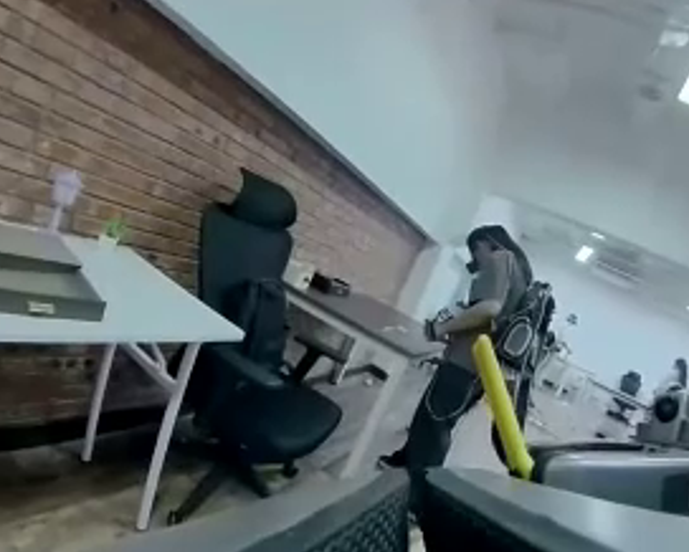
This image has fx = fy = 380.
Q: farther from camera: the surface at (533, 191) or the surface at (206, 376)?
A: surface at (533, 191)
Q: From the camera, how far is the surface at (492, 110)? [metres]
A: 3.10
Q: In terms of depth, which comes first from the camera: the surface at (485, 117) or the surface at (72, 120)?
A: surface at (72, 120)
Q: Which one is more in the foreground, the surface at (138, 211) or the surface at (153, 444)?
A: surface at (138, 211)
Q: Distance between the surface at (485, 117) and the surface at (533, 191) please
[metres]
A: 0.80
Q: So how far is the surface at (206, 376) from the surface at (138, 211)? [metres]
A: 0.56
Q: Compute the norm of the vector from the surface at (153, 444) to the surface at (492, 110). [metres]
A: 3.43
